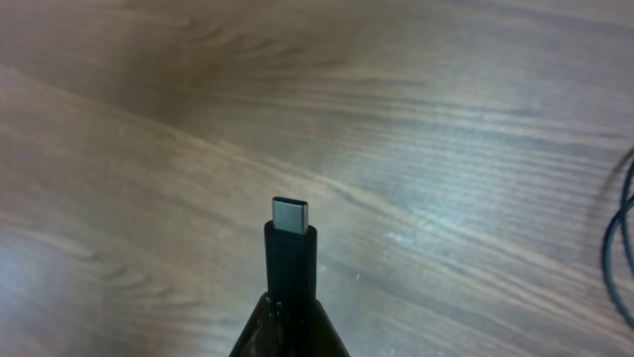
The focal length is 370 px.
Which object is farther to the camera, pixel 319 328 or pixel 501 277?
pixel 501 277

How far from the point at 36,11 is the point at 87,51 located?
0.326 feet

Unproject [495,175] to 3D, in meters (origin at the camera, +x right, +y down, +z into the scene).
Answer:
(0.163, -0.002, 0.342)

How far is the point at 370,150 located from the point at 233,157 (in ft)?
0.463

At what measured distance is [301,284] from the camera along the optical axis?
87 millimetres

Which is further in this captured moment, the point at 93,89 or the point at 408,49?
the point at 93,89

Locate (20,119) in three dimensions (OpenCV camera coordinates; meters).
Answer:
(-0.364, -0.073, 0.430)

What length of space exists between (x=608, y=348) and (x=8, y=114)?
67.5cm

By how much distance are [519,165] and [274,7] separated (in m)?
0.293

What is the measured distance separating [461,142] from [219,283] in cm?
27.4

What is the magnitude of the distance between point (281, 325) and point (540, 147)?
33.9 centimetres

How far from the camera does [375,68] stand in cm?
37.0

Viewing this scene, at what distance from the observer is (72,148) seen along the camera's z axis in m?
0.414

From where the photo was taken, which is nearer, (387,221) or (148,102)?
(387,221)

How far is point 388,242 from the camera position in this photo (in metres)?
0.349

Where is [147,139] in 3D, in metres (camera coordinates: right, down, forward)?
(-0.189, -0.043, 0.400)

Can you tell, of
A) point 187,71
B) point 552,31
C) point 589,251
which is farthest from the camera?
point 187,71

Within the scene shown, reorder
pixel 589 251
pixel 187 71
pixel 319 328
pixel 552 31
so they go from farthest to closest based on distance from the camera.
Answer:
pixel 187 71
pixel 552 31
pixel 589 251
pixel 319 328

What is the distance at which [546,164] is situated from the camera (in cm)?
33.6

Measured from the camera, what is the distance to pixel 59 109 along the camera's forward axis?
0.422 metres

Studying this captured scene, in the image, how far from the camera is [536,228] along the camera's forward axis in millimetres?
332

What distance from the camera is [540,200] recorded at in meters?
0.334

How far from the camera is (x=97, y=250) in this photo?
0.395 meters
